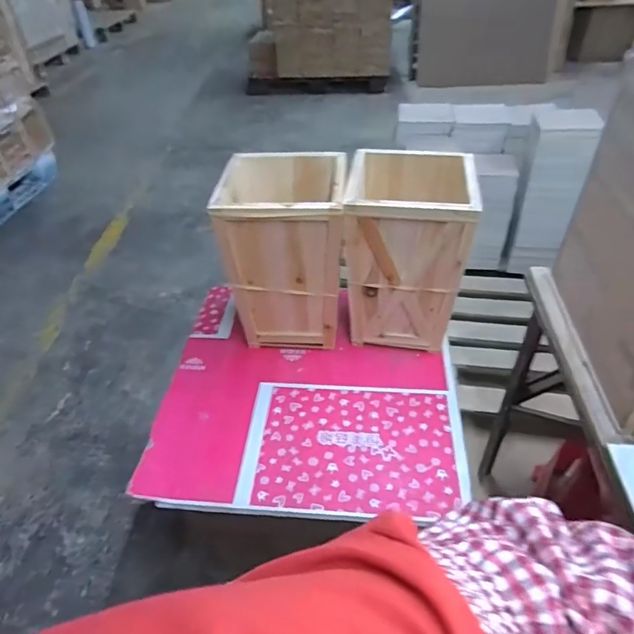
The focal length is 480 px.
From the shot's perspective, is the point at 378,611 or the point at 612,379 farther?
the point at 612,379

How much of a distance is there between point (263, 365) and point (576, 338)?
63.7 cm

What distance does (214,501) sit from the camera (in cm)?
84.7

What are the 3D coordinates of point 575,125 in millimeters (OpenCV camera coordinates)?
(811, -599, 1492)

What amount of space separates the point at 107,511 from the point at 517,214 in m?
1.628

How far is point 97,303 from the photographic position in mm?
1962

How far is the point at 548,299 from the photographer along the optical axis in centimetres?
82.3

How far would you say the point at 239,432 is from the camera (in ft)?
3.130

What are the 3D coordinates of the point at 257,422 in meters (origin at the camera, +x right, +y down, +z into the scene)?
(-0.121, 0.214, 0.972)

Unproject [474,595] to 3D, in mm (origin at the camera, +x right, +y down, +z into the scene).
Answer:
(61, 107, 184)

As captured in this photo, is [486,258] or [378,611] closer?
[378,611]

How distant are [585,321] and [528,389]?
373mm

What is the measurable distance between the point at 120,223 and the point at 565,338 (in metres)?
2.337

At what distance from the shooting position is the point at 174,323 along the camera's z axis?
186.8 centimetres

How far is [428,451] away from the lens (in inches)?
35.68

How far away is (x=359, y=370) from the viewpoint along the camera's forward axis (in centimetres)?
108.0

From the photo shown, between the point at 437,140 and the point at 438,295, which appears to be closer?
the point at 438,295

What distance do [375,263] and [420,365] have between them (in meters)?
0.274

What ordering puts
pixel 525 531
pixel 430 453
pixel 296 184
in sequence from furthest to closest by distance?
pixel 296 184 → pixel 430 453 → pixel 525 531

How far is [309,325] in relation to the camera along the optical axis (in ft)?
3.523

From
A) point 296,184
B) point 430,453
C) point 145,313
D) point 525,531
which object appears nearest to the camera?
point 525,531

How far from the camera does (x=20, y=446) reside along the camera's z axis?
147.4cm

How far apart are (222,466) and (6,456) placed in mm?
959
